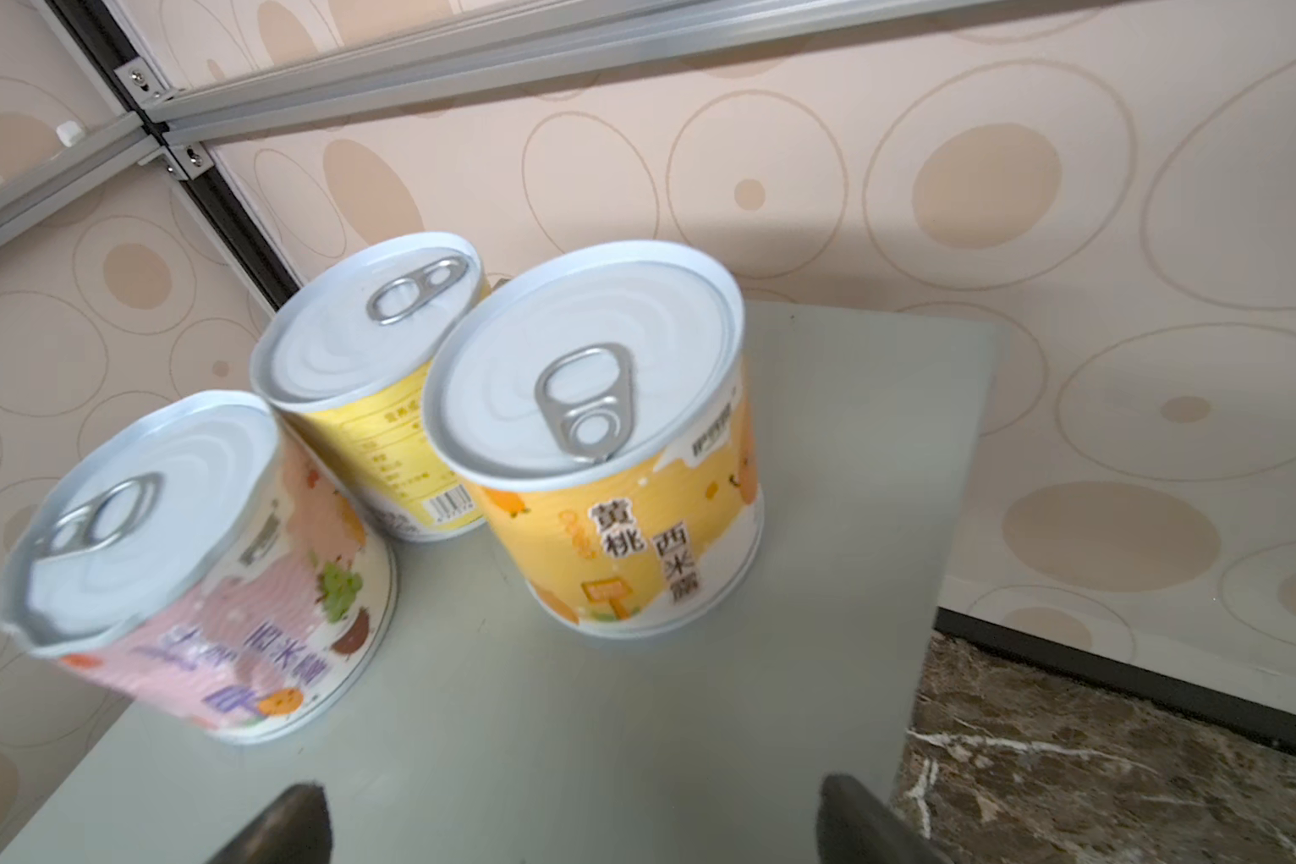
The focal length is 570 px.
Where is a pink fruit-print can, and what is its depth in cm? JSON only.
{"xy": [196, 577], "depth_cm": 12.5}
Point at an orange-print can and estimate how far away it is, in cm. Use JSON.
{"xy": [585, 387], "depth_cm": 12.4}
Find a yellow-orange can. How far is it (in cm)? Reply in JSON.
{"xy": [343, 354], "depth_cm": 16.5}
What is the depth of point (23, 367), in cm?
51.4
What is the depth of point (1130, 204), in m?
0.247
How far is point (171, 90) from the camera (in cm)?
51.8
